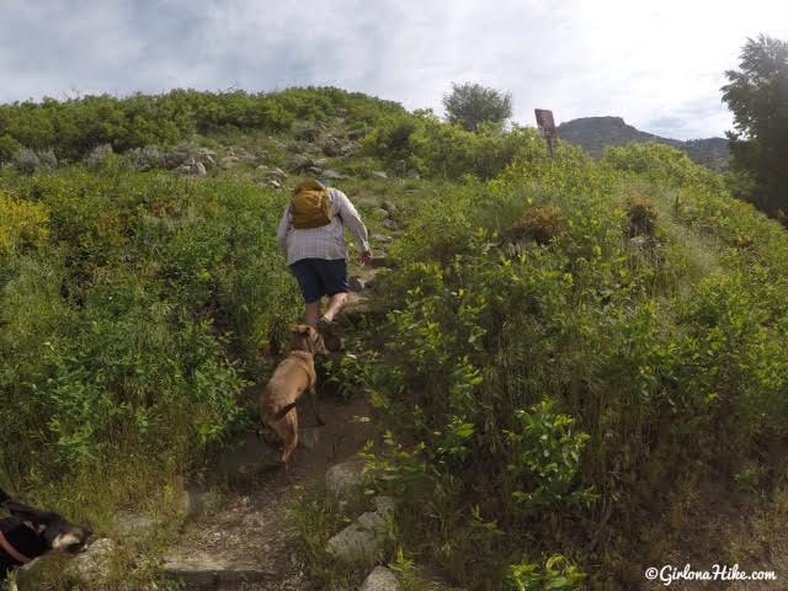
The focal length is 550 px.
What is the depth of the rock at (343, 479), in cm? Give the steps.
Opposite edges: (324, 477), (361, 477)
Actual size ≈ 23.4 cm
Apparent size = 361 − 324 = 37 px
Distance = focal length × actual size ÷ apparent size = 550 × 23.4 ÷ 37 = 347.8 cm
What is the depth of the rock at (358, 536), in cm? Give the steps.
Opposite edges: (326, 543), (383, 543)
Actual size ≈ 30.2 cm
Apparent size = 383 − 326 = 57 px
Distance = focal length × actual size ÷ apparent size = 550 × 30.2 ÷ 57 = 291.4 cm
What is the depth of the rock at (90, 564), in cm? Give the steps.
Opposite edges: (72, 583), (115, 545)
Actual size ≈ 30.6 cm
Apparent size = √((115 − 72)² + (583 − 545)²) = 57 px
Distance = focal length × actual size ÷ apparent size = 550 × 30.6 ÷ 57 = 295.3 cm
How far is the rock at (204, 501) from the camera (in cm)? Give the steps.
Opposite edges: (183, 500), (220, 500)
Actual size ≈ 24.2 cm
Apparent size = 220 − 183 = 37 px
Distance = focal length × actual size ÷ apparent size = 550 × 24.2 ÷ 37 = 359.7 cm
